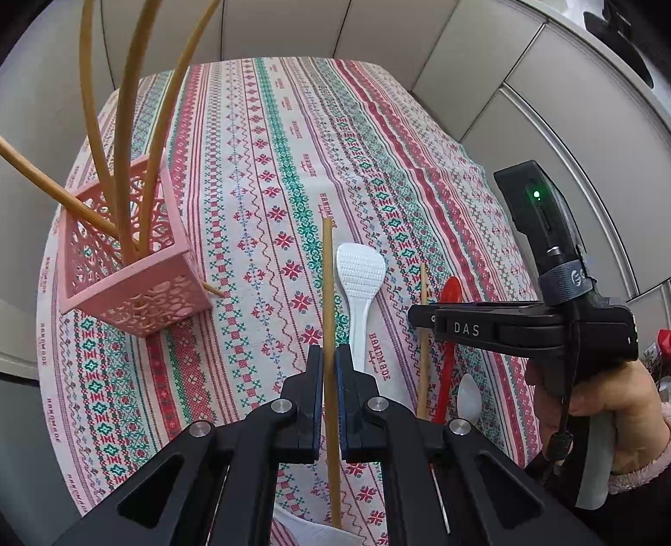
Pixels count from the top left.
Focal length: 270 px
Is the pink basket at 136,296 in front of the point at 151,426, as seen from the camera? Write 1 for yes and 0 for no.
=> 1
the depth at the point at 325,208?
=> About 25.5 cm.
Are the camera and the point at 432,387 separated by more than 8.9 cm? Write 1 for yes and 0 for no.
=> 1
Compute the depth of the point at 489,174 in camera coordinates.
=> Close to 75.6 cm.
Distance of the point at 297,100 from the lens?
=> Around 33.7 cm.
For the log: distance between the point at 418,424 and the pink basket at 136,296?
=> Somewhere around 14.5 cm.
